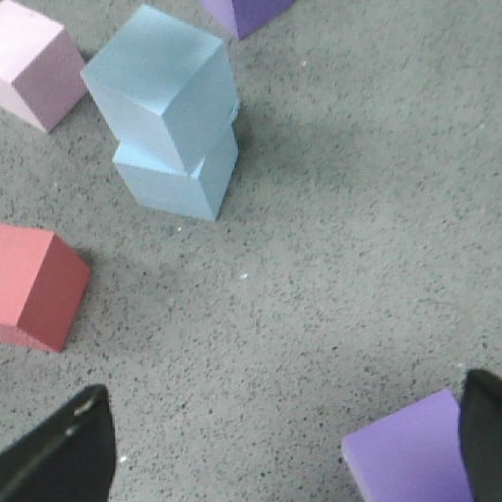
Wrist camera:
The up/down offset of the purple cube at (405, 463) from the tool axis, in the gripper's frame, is 121 mm down.
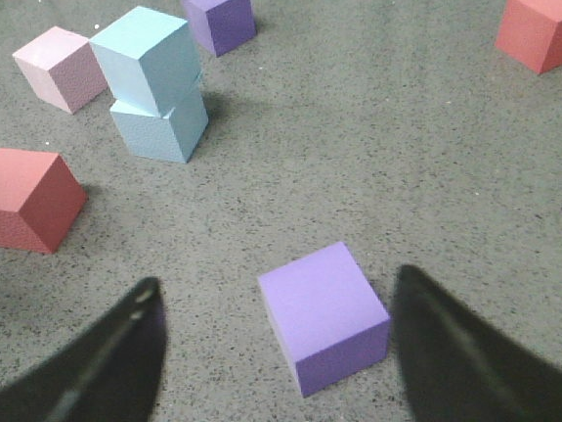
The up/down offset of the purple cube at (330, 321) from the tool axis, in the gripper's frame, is 106 mm down.
